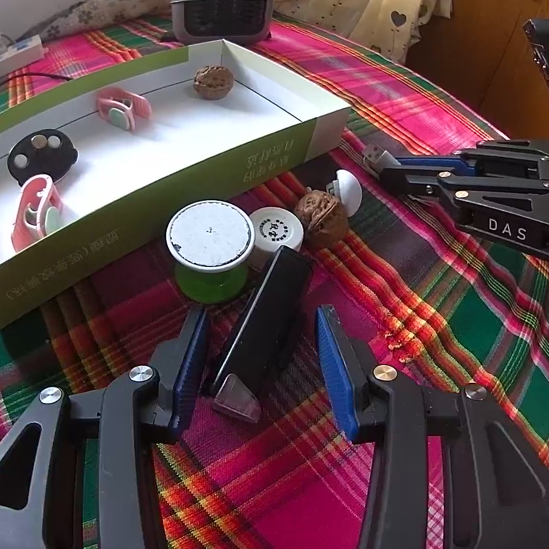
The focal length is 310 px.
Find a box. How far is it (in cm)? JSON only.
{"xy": [197, 148], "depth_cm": 19.4}
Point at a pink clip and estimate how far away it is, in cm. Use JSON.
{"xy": [39, 201], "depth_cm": 13.5}
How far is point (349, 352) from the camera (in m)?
0.086
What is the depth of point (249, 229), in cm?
12.1
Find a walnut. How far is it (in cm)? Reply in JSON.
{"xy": [322, 215], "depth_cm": 14.1}
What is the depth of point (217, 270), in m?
0.109
